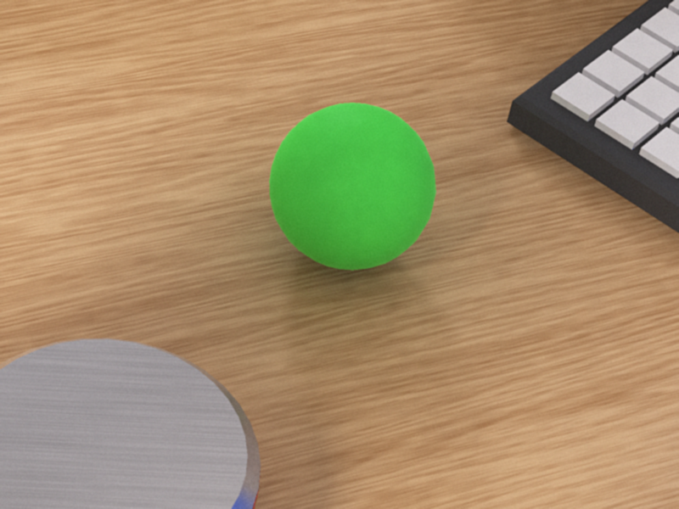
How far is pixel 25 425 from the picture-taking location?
1.638 ft

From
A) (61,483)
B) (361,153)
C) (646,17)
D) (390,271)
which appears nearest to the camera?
(61,483)

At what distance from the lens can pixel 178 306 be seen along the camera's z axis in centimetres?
58.4

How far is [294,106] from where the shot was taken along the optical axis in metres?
0.657

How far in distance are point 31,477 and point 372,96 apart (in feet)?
0.759

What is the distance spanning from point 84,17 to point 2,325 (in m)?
0.151

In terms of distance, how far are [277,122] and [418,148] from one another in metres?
0.083

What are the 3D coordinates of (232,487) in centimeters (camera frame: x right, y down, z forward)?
(-2.8, 6.1, 49.4)

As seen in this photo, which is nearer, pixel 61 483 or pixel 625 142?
pixel 61 483

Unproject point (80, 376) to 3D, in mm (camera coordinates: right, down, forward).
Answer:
(-71, 33, 514)

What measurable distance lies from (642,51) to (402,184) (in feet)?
0.489

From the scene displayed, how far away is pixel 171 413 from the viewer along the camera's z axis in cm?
50.9

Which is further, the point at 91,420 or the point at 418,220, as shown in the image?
the point at 418,220

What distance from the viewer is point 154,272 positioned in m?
0.593

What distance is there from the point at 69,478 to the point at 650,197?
0.795 feet

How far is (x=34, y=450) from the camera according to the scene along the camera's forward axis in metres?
0.494

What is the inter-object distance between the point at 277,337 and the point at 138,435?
8.9cm

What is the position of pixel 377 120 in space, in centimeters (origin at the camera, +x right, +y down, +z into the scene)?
(1.2, -4.1, 57.9)

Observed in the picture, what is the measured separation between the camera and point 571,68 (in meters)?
0.671

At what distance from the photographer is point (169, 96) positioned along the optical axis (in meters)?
0.652

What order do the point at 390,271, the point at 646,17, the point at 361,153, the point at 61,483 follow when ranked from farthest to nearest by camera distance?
the point at 646,17
the point at 390,271
the point at 361,153
the point at 61,483

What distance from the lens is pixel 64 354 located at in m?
0.518

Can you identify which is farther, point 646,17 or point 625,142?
point 646,17
